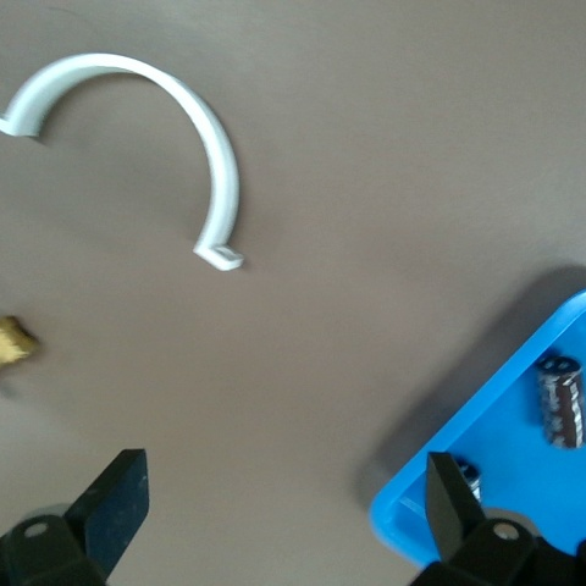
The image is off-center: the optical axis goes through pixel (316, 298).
1. Hey, could you tell me where the dark cylindrical capacitor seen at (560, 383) sits relative to the gripper camera? Give me x, y, z in inches, with the axes defined as x right, y down, z forward.
(6.5, 2.3, 12.6)
2. Determine the vector, in inches, from the camera's origin to the white curved bracket, with components along x right, y down, z forward.
(-6.9, -5.6, 12.1)
